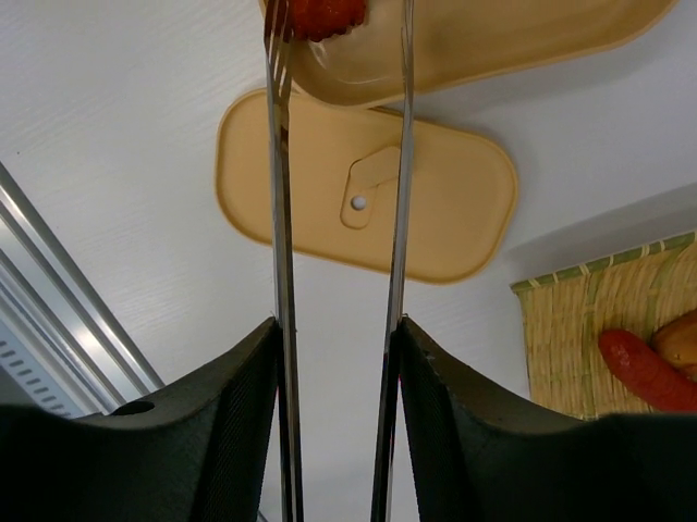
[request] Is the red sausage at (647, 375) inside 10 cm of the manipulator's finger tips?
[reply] No
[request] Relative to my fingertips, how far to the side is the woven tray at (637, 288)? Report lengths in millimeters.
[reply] Right 189 mm
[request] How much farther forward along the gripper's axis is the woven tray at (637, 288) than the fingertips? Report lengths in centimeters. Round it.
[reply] 8 cm
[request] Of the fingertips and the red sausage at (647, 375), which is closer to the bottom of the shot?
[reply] The red sausage at (647, 375)
